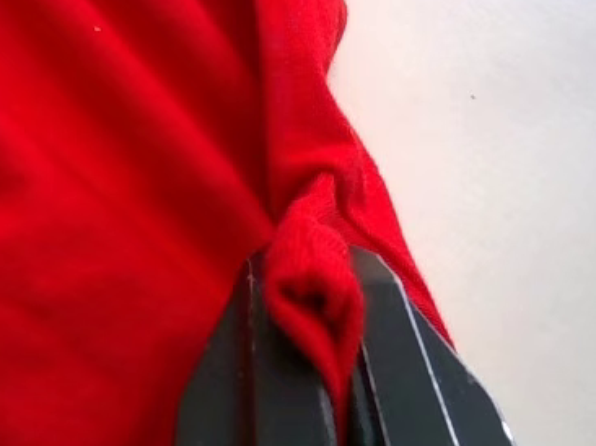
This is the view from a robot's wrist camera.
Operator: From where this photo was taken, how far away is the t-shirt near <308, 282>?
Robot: The camera is 70 mm from the t-shirt near <308, 282>.
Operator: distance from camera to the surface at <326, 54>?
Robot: The camera is 122 mm from the surface at <326, 54>.
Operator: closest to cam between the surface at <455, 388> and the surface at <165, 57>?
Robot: The surface at <455, 388> is in front.
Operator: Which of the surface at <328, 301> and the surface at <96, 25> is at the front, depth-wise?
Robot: Closer: the surface at <328, 301>
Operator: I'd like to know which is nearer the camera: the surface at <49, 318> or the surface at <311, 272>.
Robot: That would be the surface at <311, 272>.
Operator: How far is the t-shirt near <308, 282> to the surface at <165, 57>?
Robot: Estimated: 61 mm.
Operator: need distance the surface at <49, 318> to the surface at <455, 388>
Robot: Best guess: 58 mm.
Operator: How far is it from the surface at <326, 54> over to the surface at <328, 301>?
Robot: Around 67 mm.
